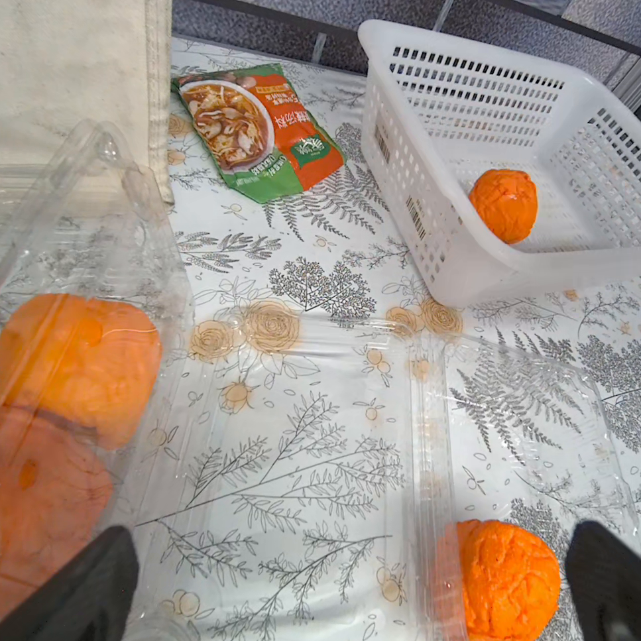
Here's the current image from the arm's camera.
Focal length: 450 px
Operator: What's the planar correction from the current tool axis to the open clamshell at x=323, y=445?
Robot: 1.4cm left; 11.6cm down
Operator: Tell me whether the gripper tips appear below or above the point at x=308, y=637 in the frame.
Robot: above
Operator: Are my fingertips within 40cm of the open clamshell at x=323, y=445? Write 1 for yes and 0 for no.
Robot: 1
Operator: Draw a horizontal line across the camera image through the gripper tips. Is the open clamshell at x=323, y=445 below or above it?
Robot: above
